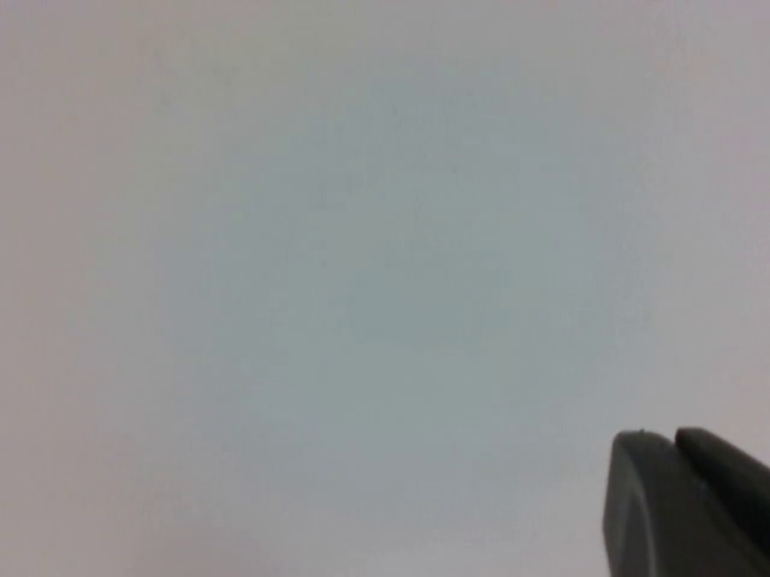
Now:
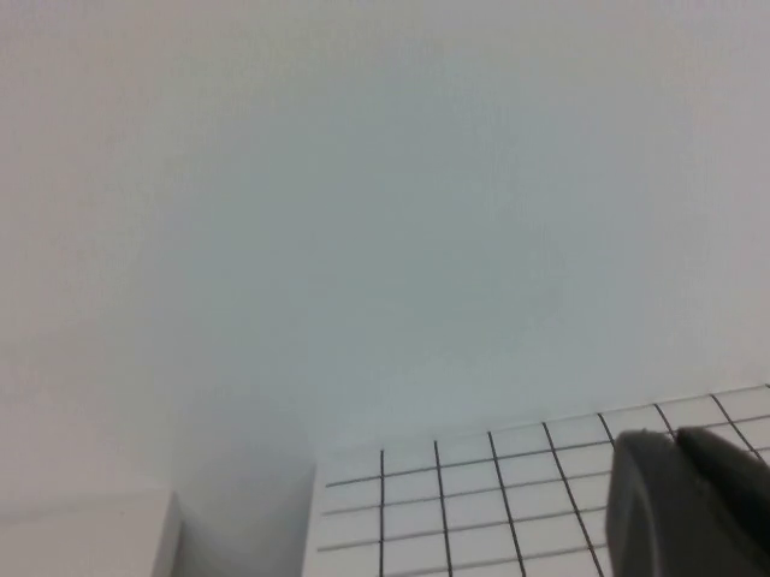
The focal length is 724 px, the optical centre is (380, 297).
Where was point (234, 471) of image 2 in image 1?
out of view
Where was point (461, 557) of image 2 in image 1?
out of view
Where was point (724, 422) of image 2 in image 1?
out of view
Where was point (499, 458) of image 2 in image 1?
out of view
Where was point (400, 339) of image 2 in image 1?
[393, 472]
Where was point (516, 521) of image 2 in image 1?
out of view
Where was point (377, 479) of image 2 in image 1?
out of view
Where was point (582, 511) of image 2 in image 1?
out of view
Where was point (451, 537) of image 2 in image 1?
out of view
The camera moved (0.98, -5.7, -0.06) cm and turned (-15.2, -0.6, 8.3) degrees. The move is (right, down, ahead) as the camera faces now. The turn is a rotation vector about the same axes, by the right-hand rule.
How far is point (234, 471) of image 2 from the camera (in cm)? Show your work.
Same point in image 1: out of view, so can't triangulate
Depth ≈ 68.0 cm
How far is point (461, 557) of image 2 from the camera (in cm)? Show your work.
Same point in image 1: out of view, so can't triangulate
Depth ≈ 54.3 cm
